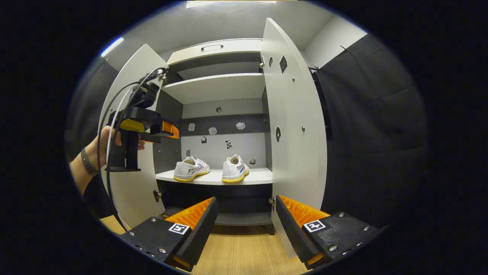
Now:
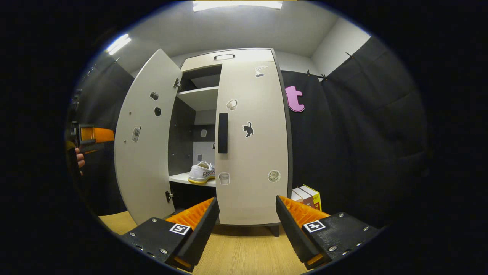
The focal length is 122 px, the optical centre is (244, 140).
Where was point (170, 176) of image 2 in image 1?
[157, 174]
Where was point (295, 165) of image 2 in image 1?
hidden
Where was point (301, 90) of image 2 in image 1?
hidden
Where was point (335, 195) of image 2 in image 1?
[332, 189]
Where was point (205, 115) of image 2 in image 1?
[193, 108]
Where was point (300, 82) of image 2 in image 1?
hidden
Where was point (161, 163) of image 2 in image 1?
[146, 160]
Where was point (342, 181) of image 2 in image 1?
[338, 175]
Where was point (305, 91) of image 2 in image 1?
hidden
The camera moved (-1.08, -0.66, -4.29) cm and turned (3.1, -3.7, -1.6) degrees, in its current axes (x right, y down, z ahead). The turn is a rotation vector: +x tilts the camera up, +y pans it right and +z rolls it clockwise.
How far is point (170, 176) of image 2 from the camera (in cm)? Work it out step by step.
Match in image 1: (157, 174)
Lens distortion: too large to triangulate
Estimated depth ≈ 48.5 cm
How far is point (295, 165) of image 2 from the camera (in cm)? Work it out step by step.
Match in image 1: hidden, so can't triangulate
Estimated depth ≈ 81.9 cm
